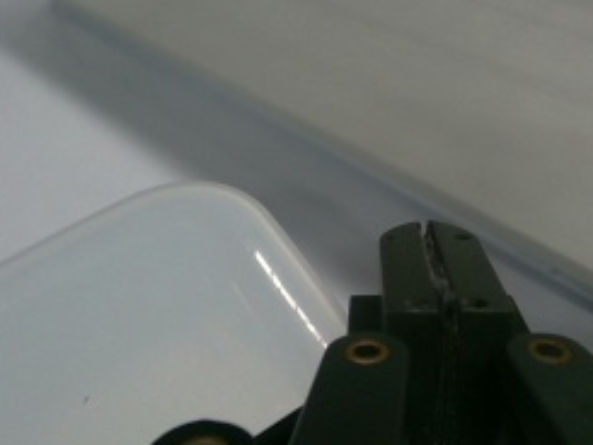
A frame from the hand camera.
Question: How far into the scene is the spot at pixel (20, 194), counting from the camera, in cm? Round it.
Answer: 26

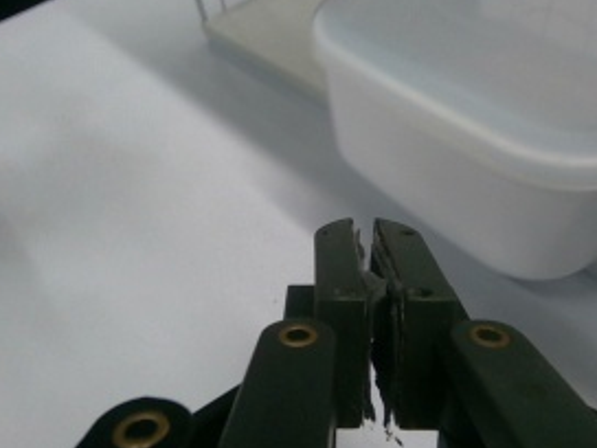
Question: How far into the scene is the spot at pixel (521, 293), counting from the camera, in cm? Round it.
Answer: 18

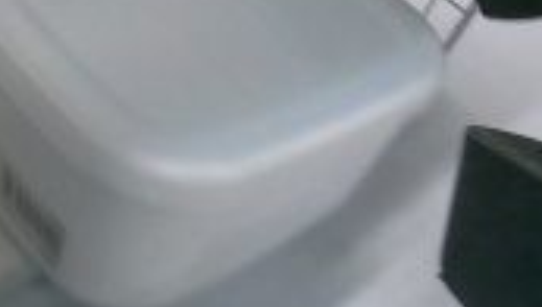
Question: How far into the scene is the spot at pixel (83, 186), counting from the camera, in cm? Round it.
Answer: 14

